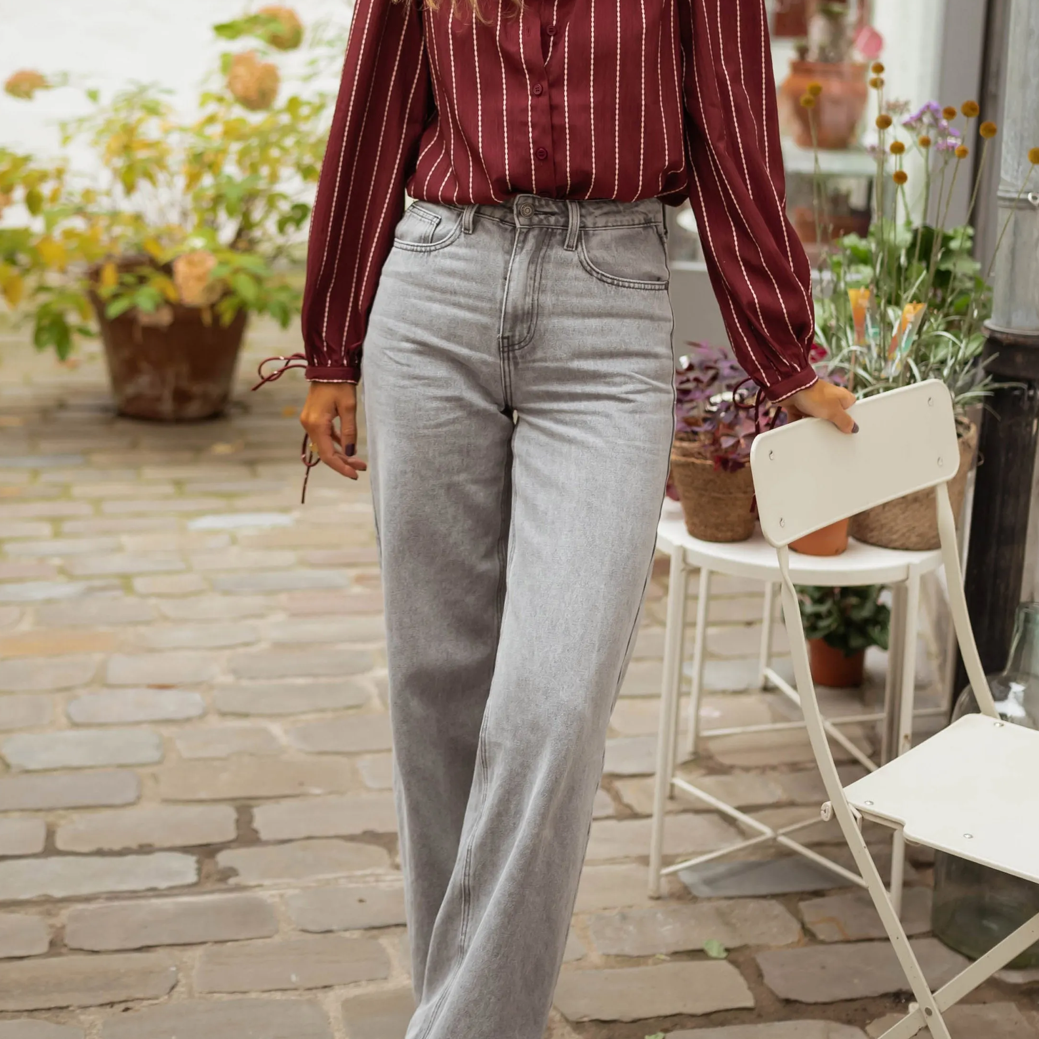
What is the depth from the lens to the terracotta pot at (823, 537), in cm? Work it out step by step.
Opposite edges: (790, 546), (850, 519)
True size parallel to the image plane ~ 12.4 cm
Size in pixels = sqrt((850 - 790)**2 + (546 - 519)**2) = 66 px
Focal length ~ 1850 px
Depth = focal length * true size / size in pixels = 1850 * 12.4 / 66 = 347.6 cm
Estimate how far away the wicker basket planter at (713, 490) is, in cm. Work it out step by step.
Opposite edges: (700, 442), (700, 539)
True size parallel to the image plane ~ 18.1 cm
Size in pixels = 539 - 442 = 97 px
Depth = focal length * true size / size in pixels = 1850 * 18.1 / 97 = 345.2 cm
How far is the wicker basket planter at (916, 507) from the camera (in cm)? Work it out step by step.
Opposite edges: (856, 540), (976, 428)
True size parallel to the image plane ~ 31.6 cm
Size in pixels = sqrt((976 - 856)**2 + (540 - 428)**2) = 164 px
Depth = focal length * true size / size in pixels = 1850 * 31.6 / 164 = 356.5 cm
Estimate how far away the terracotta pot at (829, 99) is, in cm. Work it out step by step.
Opposite edges: (778, 98), (868, 98)
True size parallel to the image plane ~ 26.0 cm
Size in pixels = 868 - 778 = 90 px
Depth = focal length * true size / size in pixels = 1850 * 26.0 / 90 = 534.4 cm
